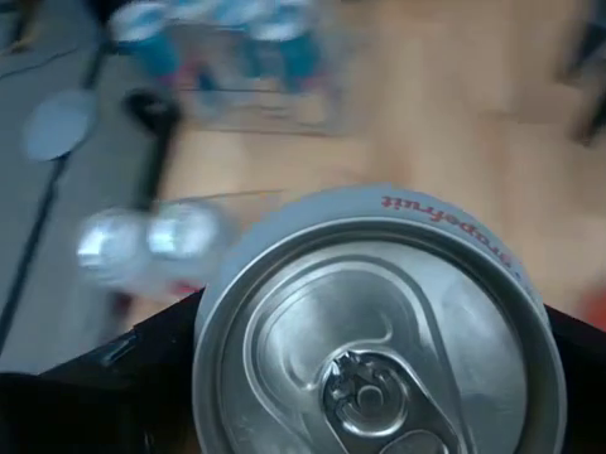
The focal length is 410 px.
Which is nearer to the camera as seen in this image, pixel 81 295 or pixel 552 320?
pixel 552 320

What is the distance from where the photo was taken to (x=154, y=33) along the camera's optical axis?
39.4cm

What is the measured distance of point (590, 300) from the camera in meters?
0.323

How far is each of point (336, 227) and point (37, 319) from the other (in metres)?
1.719

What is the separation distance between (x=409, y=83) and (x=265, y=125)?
16.9 cm

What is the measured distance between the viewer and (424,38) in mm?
468

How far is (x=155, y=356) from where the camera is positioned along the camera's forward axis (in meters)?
0.068

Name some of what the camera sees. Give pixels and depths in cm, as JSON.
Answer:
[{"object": "silver can", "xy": [376, 334], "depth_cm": 7.5}]

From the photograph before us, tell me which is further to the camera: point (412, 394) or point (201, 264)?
point (201, 264)

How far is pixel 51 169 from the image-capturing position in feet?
5.649

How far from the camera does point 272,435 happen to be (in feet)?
0.245

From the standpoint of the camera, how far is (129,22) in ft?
1.320

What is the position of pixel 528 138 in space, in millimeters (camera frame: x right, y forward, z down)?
(216, 389, -85)

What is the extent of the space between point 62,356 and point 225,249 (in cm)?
137.9

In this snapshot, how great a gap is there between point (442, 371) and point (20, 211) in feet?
6.595

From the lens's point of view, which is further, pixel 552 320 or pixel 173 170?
pixel 173 170

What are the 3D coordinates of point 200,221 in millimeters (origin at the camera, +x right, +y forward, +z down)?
(-76, 303, -4)

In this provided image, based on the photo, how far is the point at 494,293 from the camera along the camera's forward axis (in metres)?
0.076
